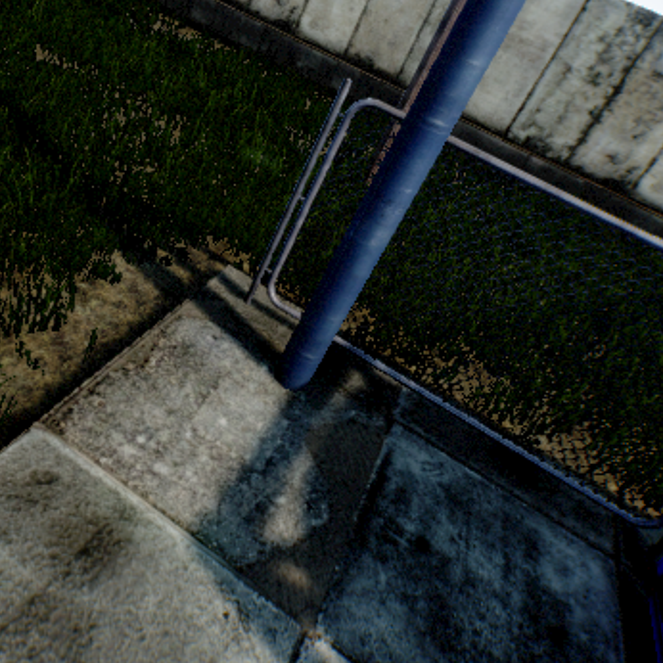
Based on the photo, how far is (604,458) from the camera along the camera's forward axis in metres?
6.44

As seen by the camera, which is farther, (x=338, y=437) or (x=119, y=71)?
(x=119, y=71)

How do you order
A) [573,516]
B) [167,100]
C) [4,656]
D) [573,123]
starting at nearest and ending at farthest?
[4,656], [573,516], [167,100], [573,123]

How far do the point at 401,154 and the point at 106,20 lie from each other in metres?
9.27

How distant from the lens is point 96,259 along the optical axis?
544 cm

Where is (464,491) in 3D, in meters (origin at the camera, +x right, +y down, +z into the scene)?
(0.95, 1.16, 5.10)

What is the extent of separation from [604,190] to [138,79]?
891cm

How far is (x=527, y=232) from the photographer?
9999 millimetres

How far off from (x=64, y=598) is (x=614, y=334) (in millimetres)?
6998

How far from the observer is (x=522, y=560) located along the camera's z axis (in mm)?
4835

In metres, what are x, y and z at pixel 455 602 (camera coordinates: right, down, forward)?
(0.72, 1.63, 4.29)

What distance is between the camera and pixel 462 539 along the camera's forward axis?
15.5 ft

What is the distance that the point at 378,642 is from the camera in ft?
12.5

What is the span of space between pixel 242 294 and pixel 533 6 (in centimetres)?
899

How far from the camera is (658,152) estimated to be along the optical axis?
38.6 ft

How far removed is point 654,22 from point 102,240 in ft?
34.0

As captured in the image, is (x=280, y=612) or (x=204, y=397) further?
(x=204, y=397)

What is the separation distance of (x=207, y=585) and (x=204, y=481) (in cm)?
65

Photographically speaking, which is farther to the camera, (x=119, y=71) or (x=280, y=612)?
(x=119, y=71)

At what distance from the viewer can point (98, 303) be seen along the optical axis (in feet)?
16.5

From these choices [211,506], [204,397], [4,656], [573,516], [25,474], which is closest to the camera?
[4,656]

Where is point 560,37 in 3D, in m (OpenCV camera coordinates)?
(4.12, -5.43, 11.25)

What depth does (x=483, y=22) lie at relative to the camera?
3.38 m
